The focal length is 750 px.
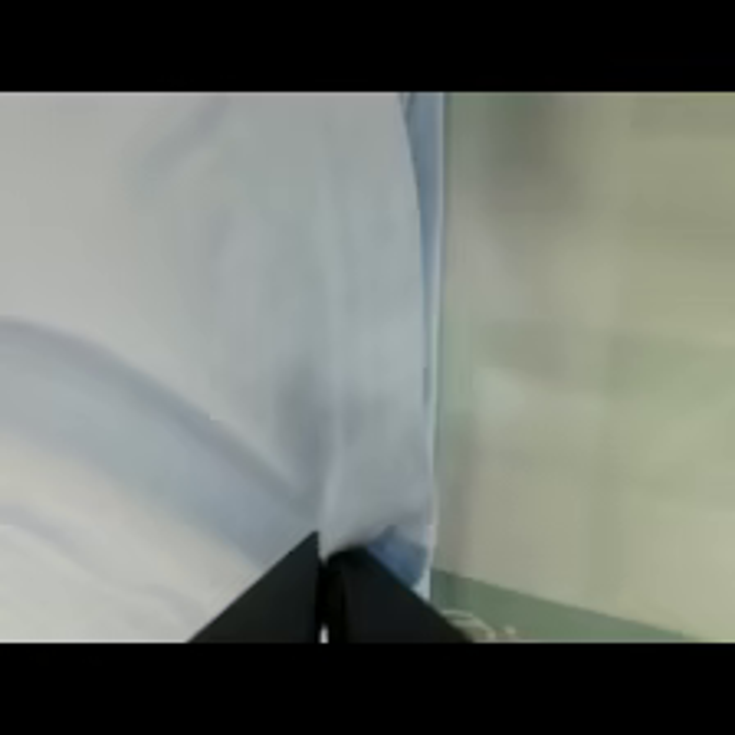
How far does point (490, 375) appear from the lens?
186 millimetres

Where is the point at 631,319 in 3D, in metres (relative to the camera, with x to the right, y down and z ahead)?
(0.067, -0.019, 0.162)

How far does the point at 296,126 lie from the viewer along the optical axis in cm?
17.3

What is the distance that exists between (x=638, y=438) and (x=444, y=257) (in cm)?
6.2

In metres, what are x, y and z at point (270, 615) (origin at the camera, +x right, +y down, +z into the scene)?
(-0.009, 0.039, 0.141)

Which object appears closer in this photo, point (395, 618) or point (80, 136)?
point (395, 618)

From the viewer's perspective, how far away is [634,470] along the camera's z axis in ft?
0.593

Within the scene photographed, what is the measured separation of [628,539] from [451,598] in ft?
0.206

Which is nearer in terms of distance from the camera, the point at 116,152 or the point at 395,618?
the point at 395,618

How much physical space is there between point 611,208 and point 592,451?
60 mm

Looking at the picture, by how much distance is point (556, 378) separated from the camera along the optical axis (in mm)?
178

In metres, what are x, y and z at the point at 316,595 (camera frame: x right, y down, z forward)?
(-0.001, 0.040, 0.159)

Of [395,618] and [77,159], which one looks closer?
[395,618]

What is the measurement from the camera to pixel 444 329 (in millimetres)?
185

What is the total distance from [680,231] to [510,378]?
5.1 centimetres

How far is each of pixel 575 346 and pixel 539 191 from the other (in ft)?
0.119

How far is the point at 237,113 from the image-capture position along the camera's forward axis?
17.7 centimetres

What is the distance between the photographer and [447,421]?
0.199 metres

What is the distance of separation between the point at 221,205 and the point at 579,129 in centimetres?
8.9

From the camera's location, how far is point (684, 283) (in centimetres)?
15.3

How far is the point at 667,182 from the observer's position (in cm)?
14.5
